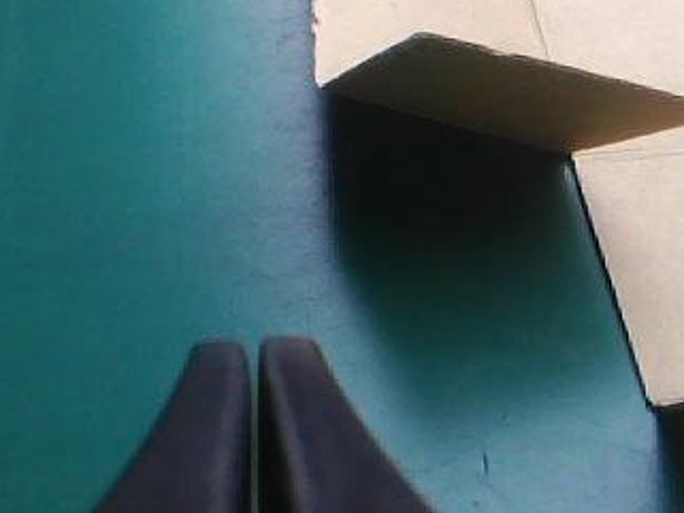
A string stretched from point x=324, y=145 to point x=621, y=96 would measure four inches.
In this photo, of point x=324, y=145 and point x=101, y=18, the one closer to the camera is point x=324, y=145.
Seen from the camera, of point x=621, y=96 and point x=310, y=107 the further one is point x=310, y=107.
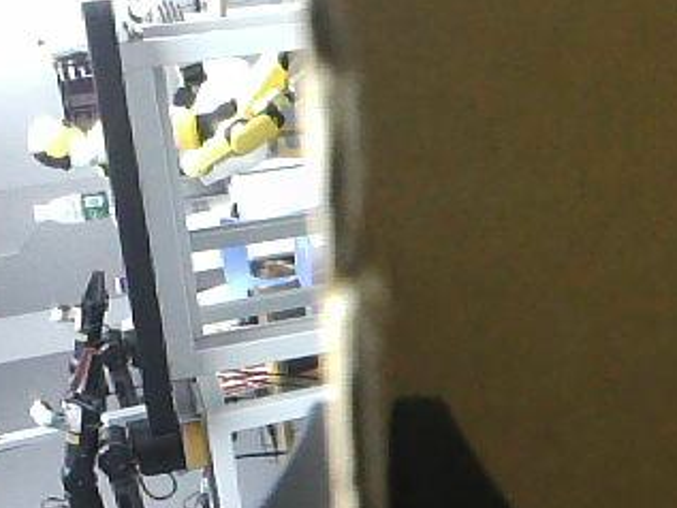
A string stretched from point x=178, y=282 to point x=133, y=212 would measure six inches.
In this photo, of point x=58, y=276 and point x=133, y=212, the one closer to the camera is point x=133, y=212.
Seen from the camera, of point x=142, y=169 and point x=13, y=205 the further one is point x=13, y=205.
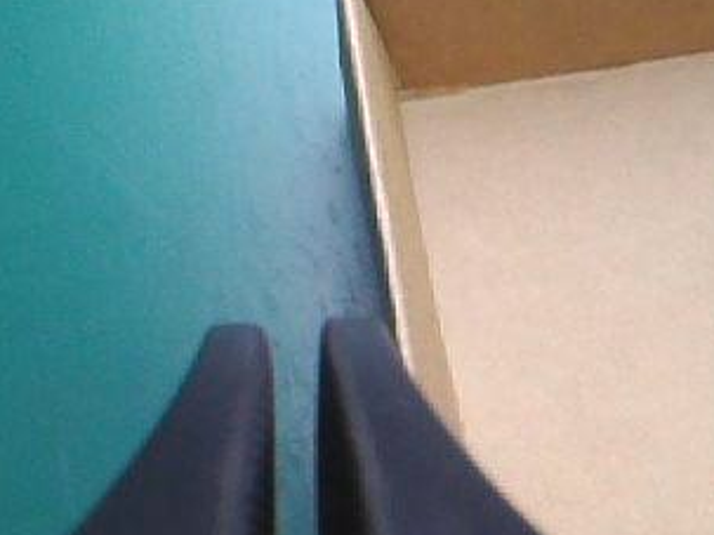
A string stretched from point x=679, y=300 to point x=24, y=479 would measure nine inches.
